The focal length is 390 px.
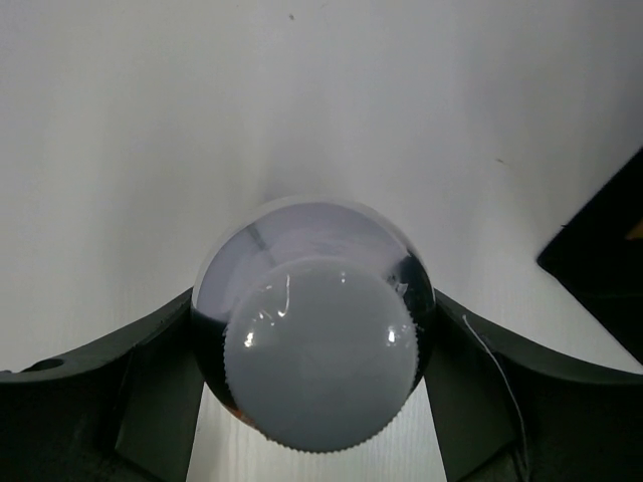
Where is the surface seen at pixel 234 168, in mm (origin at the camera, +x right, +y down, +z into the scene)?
(-55, -47, 243)

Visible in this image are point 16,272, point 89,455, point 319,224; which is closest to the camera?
point 89,455

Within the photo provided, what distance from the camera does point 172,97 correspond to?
24.4cm

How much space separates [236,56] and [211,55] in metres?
0.016

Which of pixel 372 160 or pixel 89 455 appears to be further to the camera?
pixel 372 160

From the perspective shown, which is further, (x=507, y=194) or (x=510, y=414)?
(x=507, y=194)

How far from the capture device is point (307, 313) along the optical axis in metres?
0.087

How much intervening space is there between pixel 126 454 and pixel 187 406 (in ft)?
0.112

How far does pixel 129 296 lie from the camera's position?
23.5 cm

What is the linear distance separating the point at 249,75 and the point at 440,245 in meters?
0.162

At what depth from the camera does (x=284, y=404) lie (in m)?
0.086

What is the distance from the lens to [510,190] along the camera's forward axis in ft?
0.824

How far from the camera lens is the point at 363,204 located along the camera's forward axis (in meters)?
0.243

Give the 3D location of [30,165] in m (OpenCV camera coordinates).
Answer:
(-0.179, -0.049, 0.237)

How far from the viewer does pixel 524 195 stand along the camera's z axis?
251 mm

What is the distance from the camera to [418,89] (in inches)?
9.93

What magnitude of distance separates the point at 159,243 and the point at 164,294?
1.23 inches
